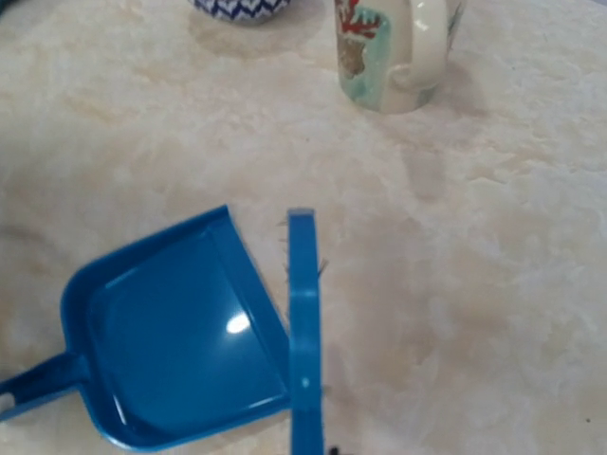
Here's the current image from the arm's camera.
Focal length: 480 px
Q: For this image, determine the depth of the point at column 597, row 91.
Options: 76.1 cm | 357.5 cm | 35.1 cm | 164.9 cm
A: 35.1 cm
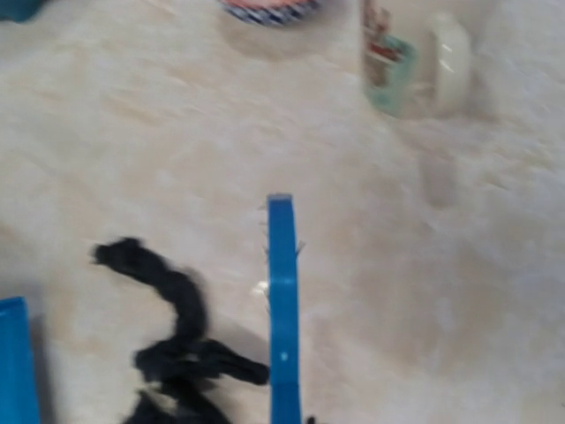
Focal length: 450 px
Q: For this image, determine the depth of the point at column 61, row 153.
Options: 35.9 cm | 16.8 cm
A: 35.9 cm
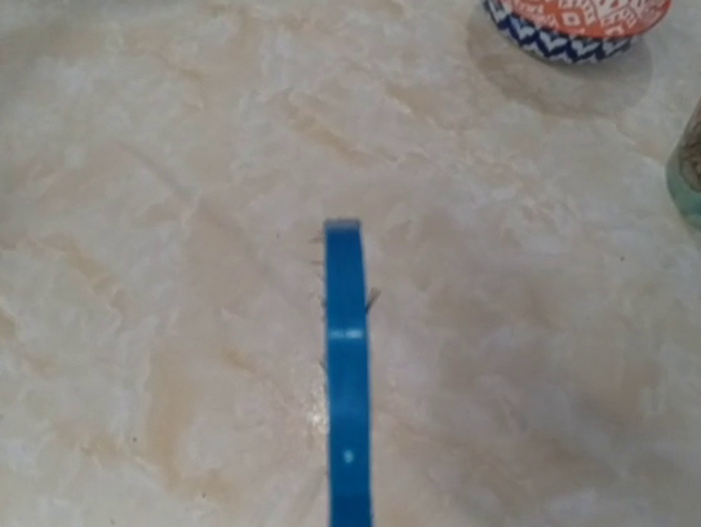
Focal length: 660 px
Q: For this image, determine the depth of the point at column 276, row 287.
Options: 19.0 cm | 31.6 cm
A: 31.6 cm
